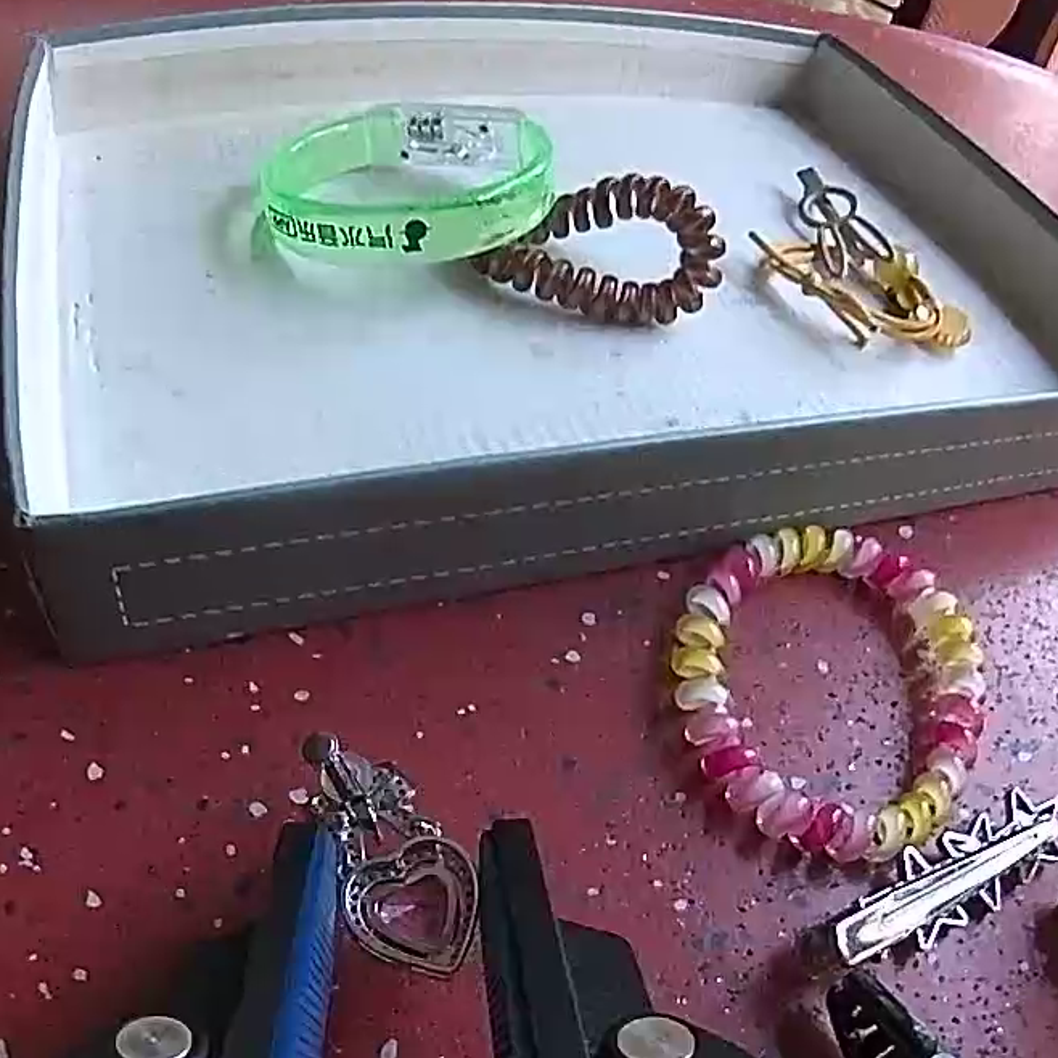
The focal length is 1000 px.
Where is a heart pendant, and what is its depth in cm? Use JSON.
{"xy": [412, 907], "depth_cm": 13.2}
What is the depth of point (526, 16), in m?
0.294
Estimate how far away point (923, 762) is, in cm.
16.4
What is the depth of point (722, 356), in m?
0.226
